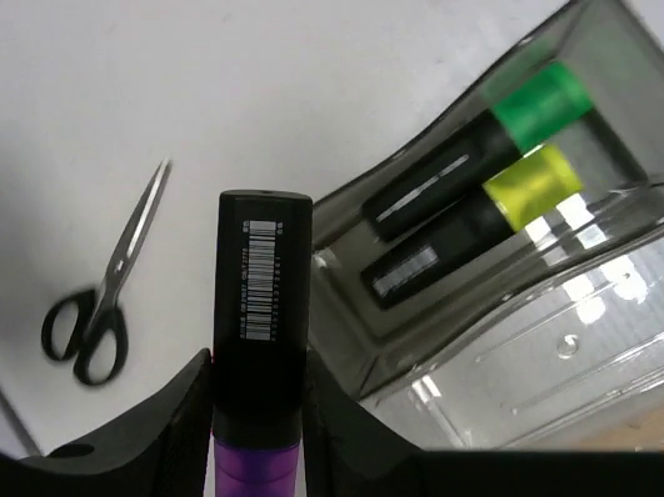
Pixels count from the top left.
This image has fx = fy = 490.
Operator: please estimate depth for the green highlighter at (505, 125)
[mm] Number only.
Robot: 214
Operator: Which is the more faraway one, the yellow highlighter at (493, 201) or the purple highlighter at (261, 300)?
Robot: yellow highlighter
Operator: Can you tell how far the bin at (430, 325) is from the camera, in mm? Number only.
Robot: 254
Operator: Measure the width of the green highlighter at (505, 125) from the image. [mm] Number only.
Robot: 26
